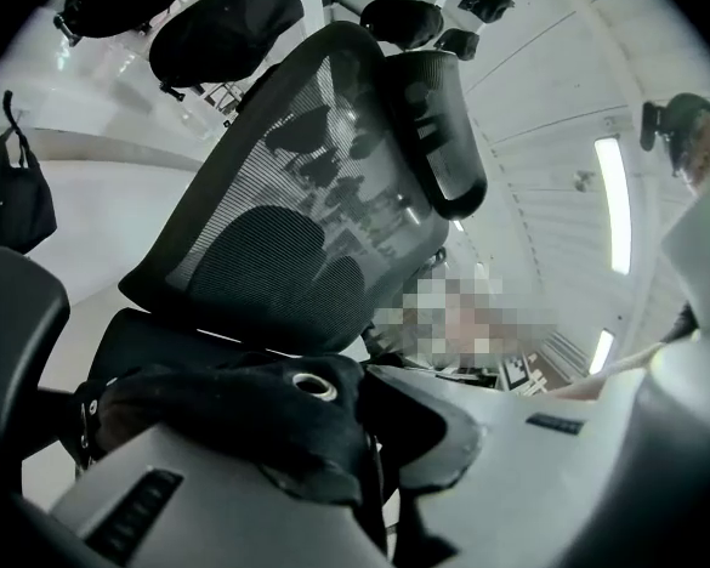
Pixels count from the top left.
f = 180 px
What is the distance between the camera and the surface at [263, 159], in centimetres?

18.4

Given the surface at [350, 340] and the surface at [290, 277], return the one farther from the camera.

surface at [350, 340]

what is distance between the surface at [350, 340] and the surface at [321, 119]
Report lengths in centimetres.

46.4

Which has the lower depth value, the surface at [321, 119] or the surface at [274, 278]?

surface at [321, 119]

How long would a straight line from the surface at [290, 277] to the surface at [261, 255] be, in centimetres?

6.3

